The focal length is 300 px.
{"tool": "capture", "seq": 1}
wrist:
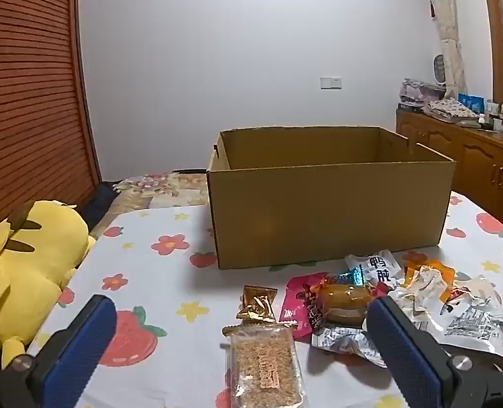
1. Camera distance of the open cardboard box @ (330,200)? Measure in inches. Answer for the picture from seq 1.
roughly 12.4 inches
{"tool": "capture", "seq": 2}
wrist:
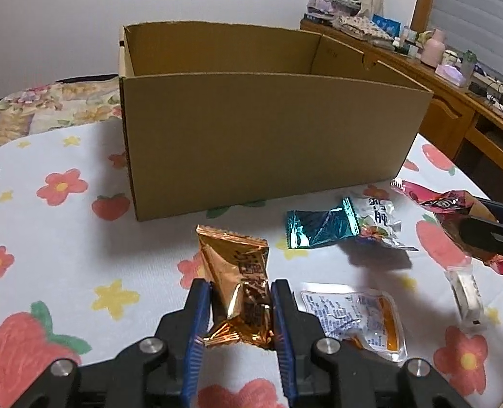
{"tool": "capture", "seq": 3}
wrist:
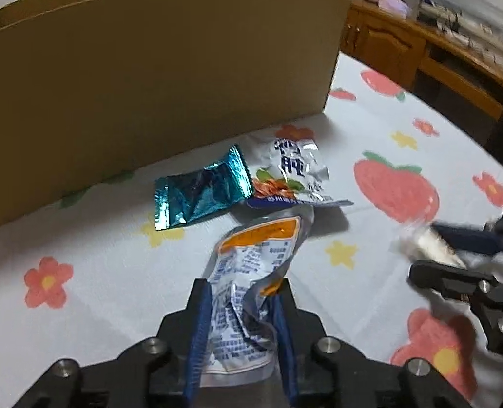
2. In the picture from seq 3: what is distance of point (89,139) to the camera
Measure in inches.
roughly 6.3 inches
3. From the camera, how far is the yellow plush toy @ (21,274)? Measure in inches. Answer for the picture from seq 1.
roughly 18.6 inches
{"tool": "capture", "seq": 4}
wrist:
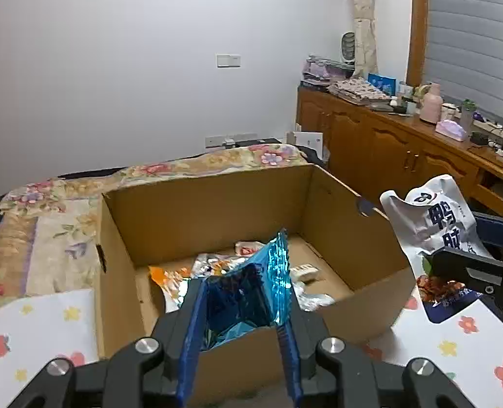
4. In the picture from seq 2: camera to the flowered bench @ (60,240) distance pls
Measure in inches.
roughly 8.1 inches
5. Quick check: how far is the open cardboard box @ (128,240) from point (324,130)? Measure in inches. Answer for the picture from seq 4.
roughly 75.8 inches
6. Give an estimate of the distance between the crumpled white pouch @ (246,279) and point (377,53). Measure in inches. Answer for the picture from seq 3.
roughly 58.4 inches
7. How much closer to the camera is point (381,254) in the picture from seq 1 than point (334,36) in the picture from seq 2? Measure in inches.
56.9 inches
